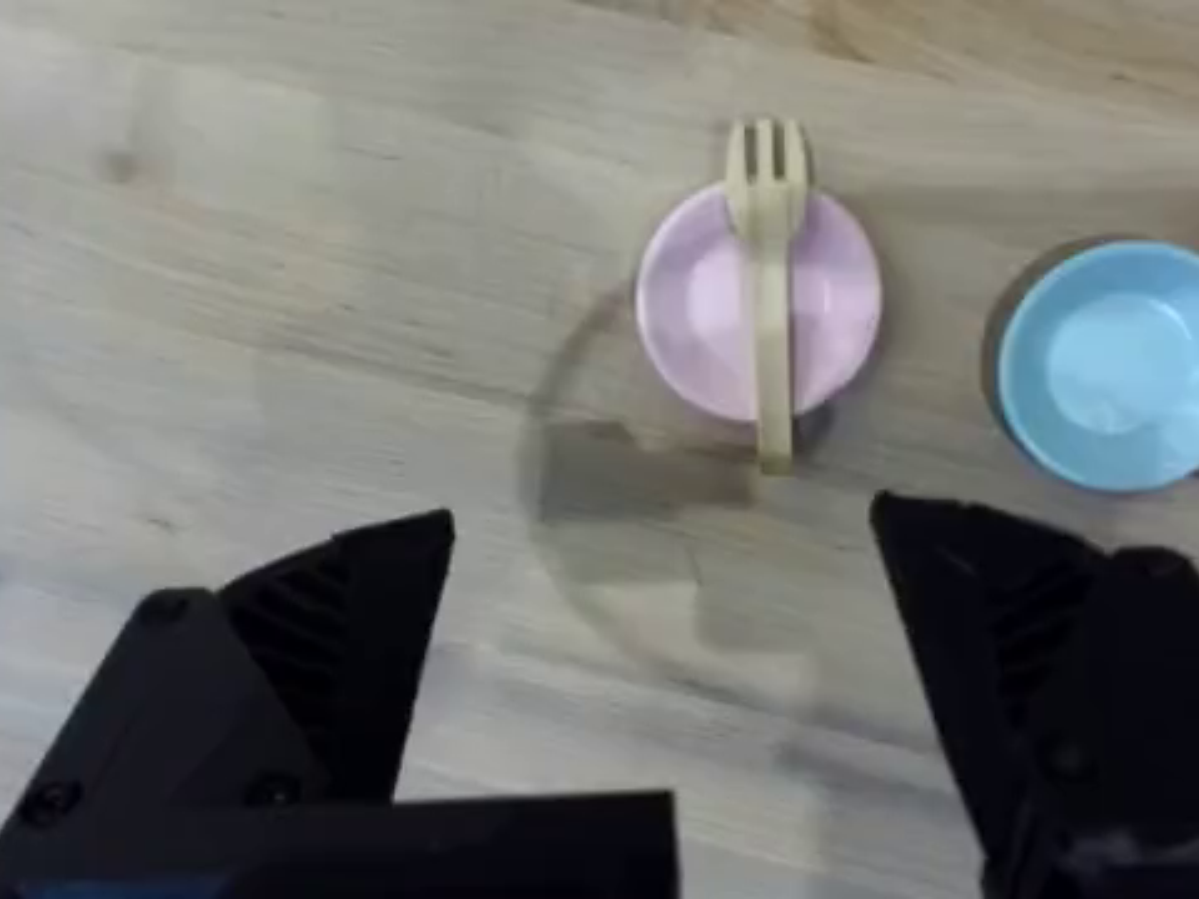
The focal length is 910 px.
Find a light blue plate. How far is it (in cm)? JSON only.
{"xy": [1127, 363], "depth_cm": 29.3}
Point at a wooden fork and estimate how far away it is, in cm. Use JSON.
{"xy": [768, 275], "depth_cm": 29.8}
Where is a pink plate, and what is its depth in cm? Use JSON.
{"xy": [695, 315], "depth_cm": 30.5}
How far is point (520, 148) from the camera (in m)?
0.307
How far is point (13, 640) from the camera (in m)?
0.360
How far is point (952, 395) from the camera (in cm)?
30.6
